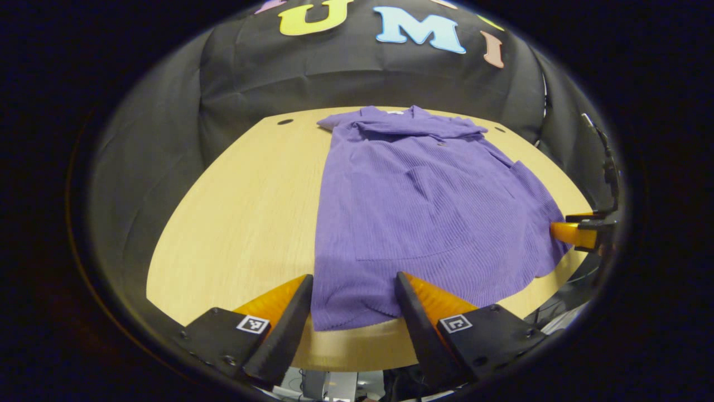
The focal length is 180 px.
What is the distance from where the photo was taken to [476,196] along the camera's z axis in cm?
19.9

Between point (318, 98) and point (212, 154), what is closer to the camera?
point (318, 98)

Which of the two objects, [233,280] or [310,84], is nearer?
[233,280]

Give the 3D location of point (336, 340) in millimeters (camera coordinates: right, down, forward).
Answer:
(-16, 125, 105)

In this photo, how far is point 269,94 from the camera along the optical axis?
58.4 centimetres

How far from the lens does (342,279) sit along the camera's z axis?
0.14 m

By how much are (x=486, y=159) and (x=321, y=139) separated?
36.1 centimetres

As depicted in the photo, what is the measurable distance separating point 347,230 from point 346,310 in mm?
89

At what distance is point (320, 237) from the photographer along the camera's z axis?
0.17 meters

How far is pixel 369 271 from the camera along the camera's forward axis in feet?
0.48

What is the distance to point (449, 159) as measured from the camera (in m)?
0.26

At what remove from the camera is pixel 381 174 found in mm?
247

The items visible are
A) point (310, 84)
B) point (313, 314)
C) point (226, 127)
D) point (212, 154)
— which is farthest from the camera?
point (212, 154)

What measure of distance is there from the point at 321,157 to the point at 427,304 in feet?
0.97

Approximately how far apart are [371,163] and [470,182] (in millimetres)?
152

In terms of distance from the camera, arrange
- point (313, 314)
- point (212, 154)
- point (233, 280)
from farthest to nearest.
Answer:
point (212, 154) → point (233, 280) → point (313, 314)

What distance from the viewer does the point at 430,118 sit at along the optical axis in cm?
46.3

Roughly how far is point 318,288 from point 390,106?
30.85 inches

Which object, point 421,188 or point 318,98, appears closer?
point 421,188

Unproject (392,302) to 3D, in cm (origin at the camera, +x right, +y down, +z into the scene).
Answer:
(3.0, 9.2, 12.6)

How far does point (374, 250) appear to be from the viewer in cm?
16.1

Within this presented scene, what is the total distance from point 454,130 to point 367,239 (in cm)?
35.6

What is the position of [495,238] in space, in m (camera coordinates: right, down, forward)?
(0.156, 0.042, 0.152)
